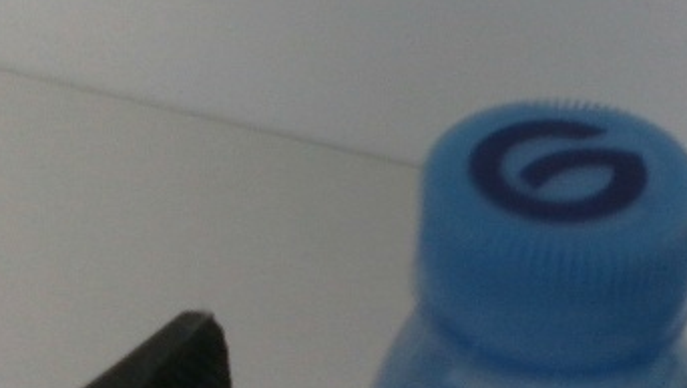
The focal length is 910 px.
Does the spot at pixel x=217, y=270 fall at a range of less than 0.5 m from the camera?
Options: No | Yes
Yes
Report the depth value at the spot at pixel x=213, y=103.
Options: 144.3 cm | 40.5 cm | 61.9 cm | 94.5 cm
40.5 cm
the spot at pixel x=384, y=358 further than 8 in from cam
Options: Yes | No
Yes
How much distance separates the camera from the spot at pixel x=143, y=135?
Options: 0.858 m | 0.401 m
0.401 m
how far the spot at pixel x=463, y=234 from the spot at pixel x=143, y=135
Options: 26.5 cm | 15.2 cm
15.2 cm
